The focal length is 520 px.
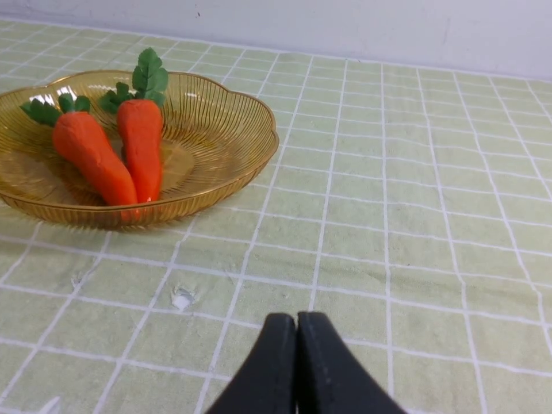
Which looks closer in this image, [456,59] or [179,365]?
[179,365]

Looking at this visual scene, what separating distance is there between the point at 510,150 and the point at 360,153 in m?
0.153

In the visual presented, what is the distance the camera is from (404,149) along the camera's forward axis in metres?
0.510

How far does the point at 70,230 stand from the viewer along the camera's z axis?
1.207 feet

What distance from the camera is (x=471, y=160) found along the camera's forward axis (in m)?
0.499

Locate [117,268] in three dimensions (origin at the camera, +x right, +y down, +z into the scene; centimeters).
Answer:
(-10.4, 4.1, 34.2)

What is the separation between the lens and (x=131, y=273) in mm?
338

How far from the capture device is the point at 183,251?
355mm

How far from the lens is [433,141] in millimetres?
528

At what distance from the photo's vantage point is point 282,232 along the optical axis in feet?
1.267

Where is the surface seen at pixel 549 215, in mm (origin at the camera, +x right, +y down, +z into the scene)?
(223, 7, 425)

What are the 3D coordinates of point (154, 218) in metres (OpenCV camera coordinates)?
(-0.083, 0.008, 0.358)

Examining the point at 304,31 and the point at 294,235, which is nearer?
the point at 294,235

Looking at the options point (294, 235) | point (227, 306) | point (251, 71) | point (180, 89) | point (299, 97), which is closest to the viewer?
point (227, 306)

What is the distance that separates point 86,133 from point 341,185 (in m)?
0.212

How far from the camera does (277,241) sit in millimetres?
376

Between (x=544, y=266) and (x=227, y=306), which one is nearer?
(x=227, y=306)

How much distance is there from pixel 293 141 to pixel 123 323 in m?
0.271

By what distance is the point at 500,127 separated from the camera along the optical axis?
22.23 inches

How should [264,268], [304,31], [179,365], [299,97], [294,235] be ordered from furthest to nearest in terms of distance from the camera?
[304,31] > [299,97] > [294,235] > [264,268] > [179,365]

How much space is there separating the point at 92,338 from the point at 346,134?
332mm

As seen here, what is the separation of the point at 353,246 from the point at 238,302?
101 millimetres

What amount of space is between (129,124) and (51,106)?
81 mm
